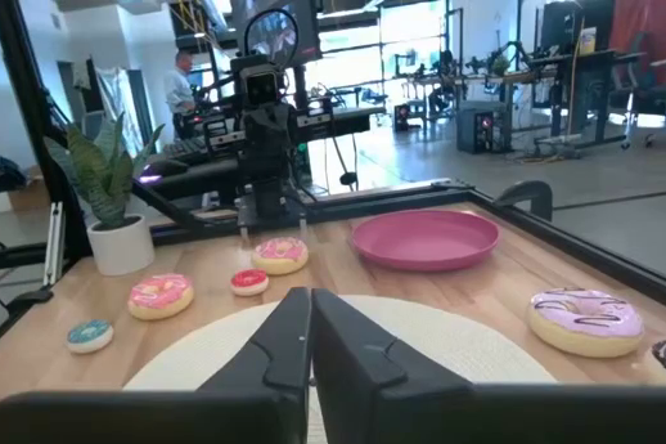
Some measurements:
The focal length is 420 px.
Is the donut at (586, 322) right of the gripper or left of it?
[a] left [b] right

b

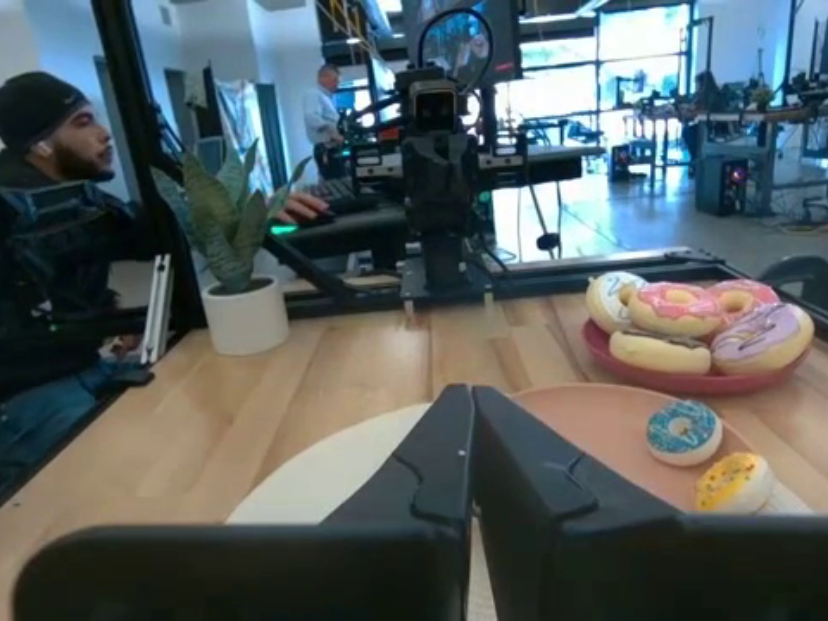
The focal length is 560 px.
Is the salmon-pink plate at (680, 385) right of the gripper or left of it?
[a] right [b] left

a

